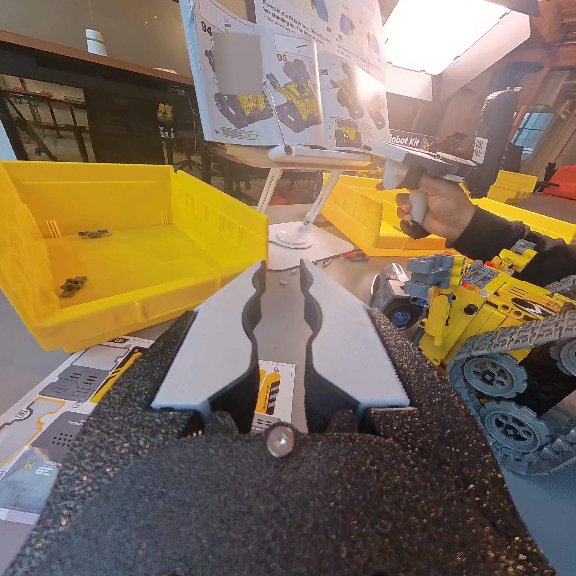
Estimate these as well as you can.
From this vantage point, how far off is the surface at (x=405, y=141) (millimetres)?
About 691 mm.
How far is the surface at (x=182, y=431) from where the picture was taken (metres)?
Its depth is about 0.057 m.
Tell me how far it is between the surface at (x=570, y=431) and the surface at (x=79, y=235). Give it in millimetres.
About 562 mm apart.
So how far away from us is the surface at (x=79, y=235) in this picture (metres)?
About 0.363 m from the camera.
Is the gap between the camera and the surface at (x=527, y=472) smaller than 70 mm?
no
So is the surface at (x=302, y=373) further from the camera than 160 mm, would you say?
yes
